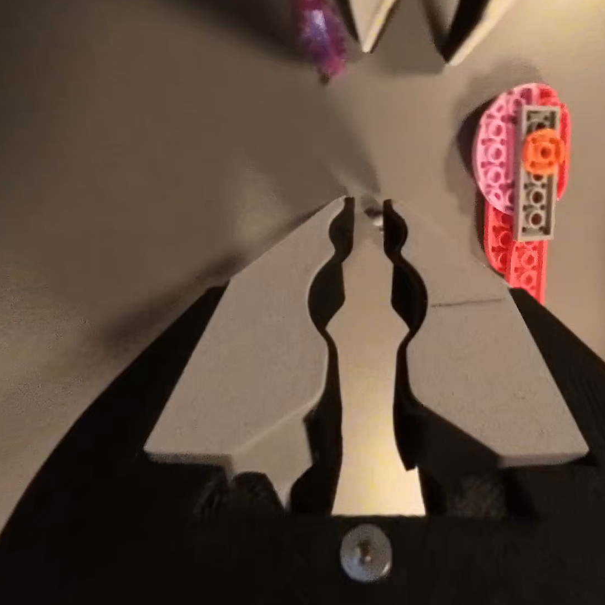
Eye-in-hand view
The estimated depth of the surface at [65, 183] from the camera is 6 inches.
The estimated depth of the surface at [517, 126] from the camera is 6 inches.
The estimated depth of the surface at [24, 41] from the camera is 5 inches.
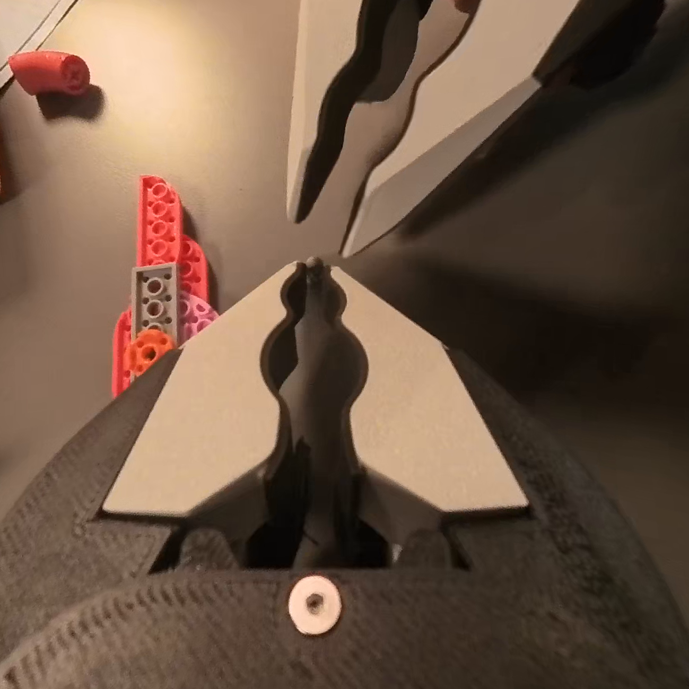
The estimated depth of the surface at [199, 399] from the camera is 3 inches.
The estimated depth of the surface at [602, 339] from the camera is 6 inches.
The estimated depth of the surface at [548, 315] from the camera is 6 inches.
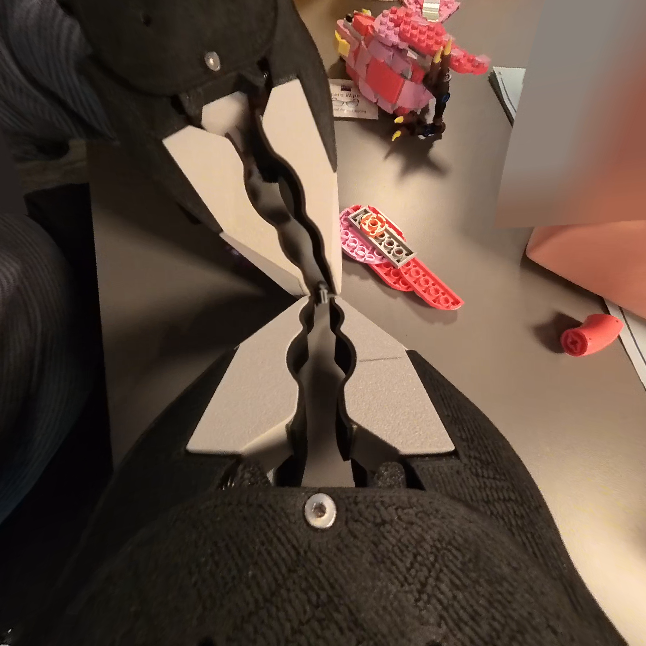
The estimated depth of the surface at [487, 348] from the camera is 6 inches.
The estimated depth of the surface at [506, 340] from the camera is 6 inches.
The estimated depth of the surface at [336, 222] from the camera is 6 inches.
